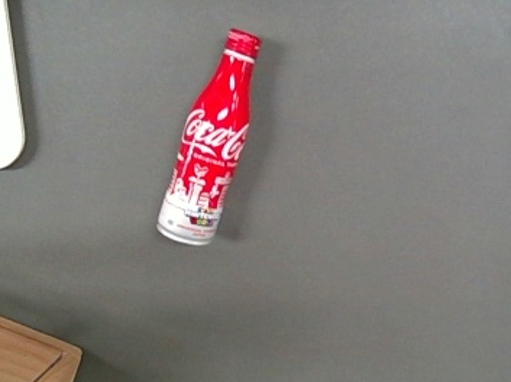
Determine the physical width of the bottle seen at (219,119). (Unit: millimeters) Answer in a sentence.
The estimated width of the bottle seen at (219,119) is 49 mm.
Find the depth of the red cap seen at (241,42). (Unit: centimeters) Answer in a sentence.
The range from the camera to the red cap seen at (241,42) is 45.9 cm.
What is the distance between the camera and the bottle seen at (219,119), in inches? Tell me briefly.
The depth of the bottle seen at (219,119) is 18.1 in.
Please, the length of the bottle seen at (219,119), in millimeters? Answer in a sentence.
The maximum extent of the bottle seen at (219,119) is roughly 187 mm.
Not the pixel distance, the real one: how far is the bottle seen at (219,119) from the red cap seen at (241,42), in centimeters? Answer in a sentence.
The estimated distance from the red cap seen at (241,42) to the bottle seen at (219,119) is 6.6 cm.
